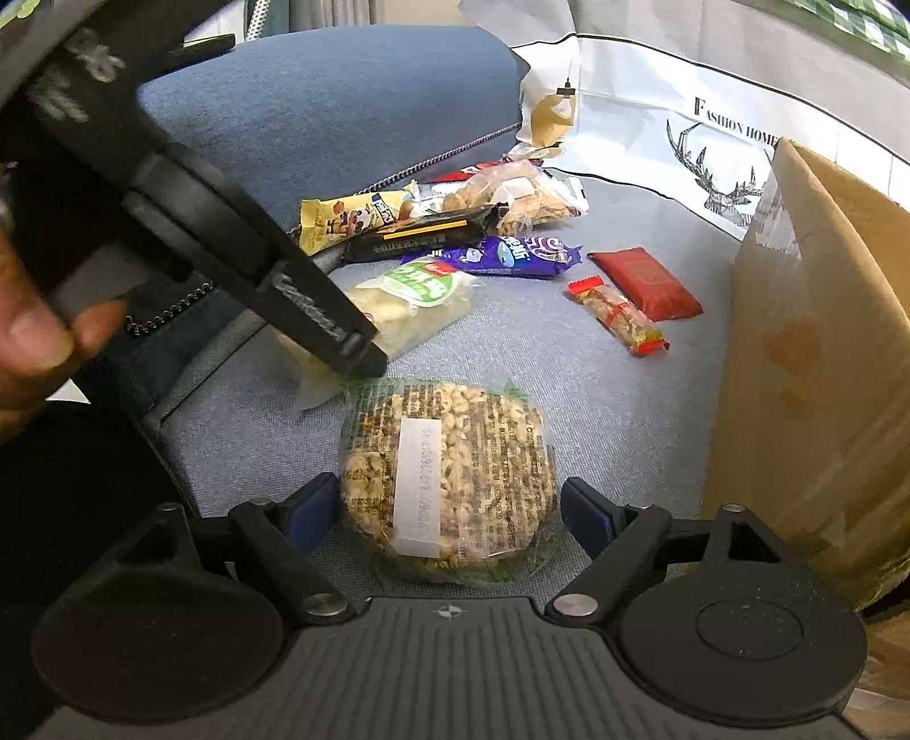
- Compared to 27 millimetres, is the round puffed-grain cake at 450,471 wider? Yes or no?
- yes
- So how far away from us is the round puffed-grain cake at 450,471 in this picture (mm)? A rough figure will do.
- 124 millimetres
